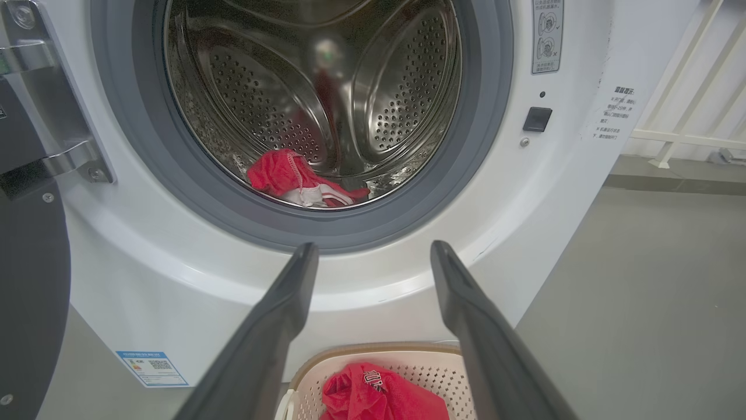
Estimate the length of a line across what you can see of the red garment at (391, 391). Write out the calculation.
Actual size ≈ 16.5 cm
Edge pixels: (323, 391), (428, 391)
Apparent size = 428 - 323 = 105 px
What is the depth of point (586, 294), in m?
0.793
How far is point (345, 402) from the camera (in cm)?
41.2
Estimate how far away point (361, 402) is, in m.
0.397
